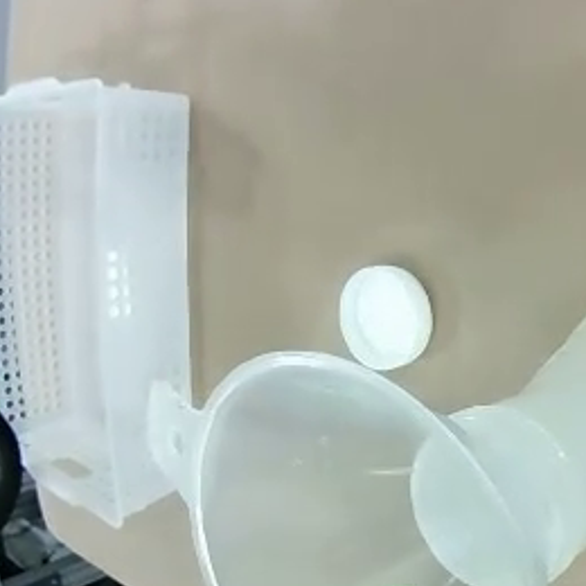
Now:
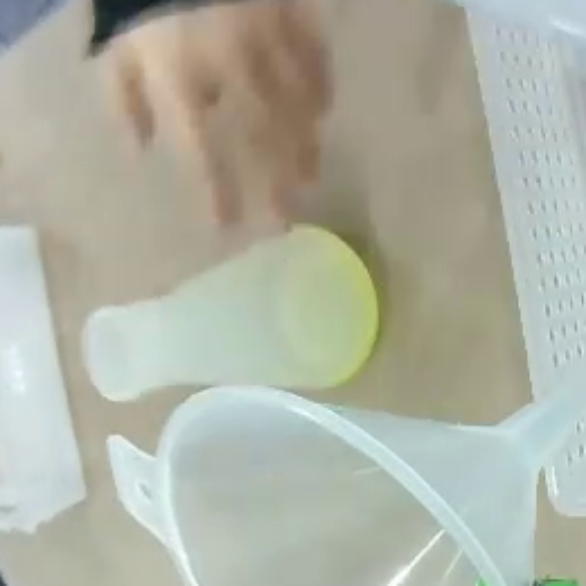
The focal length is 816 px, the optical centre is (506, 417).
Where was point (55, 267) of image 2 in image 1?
[209, 161]
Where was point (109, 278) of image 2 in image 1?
[303, 204]
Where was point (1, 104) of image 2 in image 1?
out of view
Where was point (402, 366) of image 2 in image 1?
out of view
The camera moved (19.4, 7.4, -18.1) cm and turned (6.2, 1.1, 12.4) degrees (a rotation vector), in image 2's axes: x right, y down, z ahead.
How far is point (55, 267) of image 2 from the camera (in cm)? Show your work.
Match in image 1: (209, 161)
Lens distortion: too large to triangulate
Depth ≈ 66.3 cm
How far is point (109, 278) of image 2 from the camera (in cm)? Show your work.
Match in image 1: (303, 204)
Lens distortion: too large to triangulate
Depth ≈ 62.4 cm
